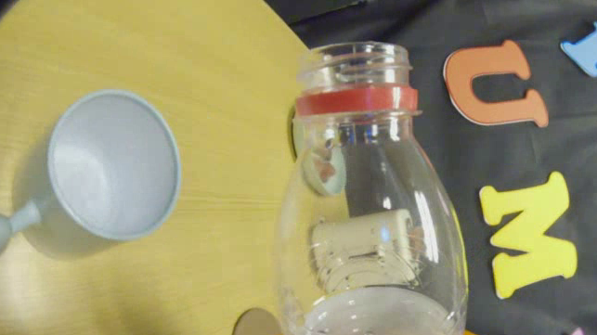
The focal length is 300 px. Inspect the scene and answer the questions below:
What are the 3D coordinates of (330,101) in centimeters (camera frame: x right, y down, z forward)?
(0.8, -2.1, 8.2)

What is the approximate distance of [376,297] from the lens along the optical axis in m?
0.07

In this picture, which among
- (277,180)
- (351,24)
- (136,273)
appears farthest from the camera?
(351,24)

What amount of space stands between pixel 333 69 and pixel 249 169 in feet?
1.36

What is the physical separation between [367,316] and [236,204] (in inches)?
14.72

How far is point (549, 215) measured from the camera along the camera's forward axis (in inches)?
23.98

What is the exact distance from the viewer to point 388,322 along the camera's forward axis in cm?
7.2

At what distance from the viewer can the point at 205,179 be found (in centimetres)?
39.9

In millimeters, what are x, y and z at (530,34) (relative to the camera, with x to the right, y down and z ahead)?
(721, -574, 723)

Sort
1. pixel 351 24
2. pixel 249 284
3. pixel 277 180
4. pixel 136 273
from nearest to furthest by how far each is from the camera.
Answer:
pixel 136 273
pixel 249 284
pixel 277 180
pixel 351 24

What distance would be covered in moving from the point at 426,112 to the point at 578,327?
2.951 feet

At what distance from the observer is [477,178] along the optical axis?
0.70 meters

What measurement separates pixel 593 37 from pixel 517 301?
1155mm

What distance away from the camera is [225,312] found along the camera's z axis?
1.089 ft

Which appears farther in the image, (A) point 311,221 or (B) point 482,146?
(B) point 482,146

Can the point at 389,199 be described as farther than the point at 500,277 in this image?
No

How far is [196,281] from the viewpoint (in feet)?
1.05

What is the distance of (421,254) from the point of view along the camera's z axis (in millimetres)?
74

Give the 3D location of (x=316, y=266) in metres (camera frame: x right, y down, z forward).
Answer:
(0.004, 0.031, 0.080)

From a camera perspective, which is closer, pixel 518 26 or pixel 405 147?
pixel 405 147

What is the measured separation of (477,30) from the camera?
0.78m

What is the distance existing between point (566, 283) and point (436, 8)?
109.2 cm

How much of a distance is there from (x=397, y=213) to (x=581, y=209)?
3.002 ft
